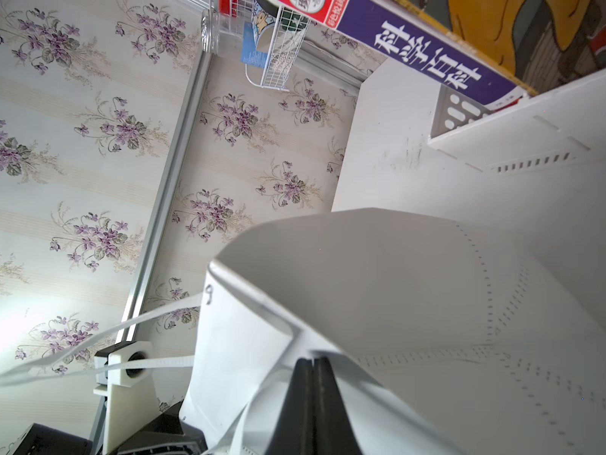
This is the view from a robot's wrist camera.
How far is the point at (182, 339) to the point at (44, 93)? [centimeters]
56.2 centimeters
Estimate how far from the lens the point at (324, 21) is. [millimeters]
165 millimeters
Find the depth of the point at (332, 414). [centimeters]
6.7 centimeters
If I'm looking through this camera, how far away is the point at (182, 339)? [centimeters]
61.6 centimeters
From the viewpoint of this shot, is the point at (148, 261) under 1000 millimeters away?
yep
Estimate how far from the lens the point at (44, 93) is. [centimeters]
52.6 centimeters
